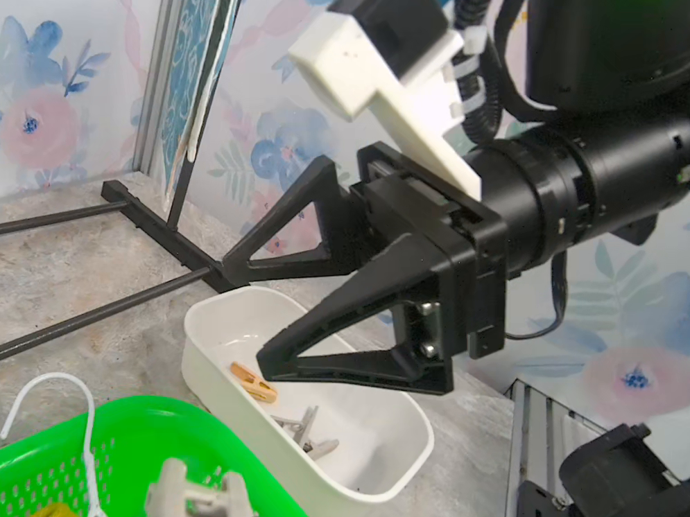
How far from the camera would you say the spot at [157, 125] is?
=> 32.3 inches
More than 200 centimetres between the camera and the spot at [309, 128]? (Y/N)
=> N
